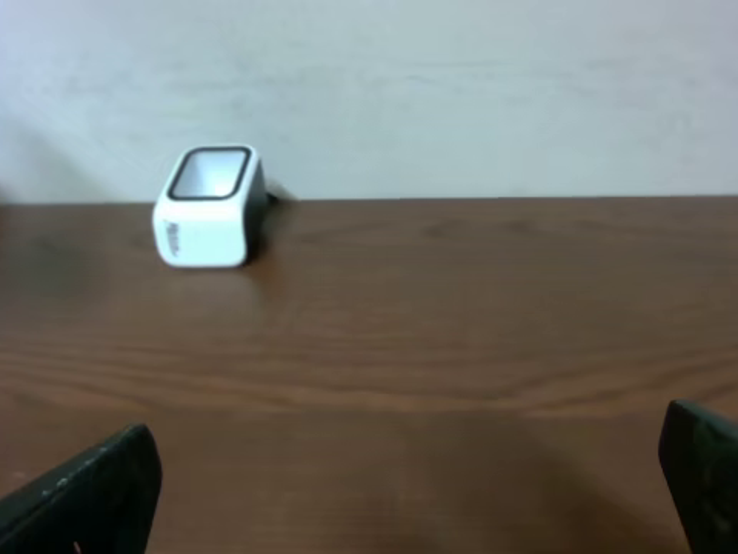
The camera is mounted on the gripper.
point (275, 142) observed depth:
0.600 m
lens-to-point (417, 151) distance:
0.589 m
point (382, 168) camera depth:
0.604 m
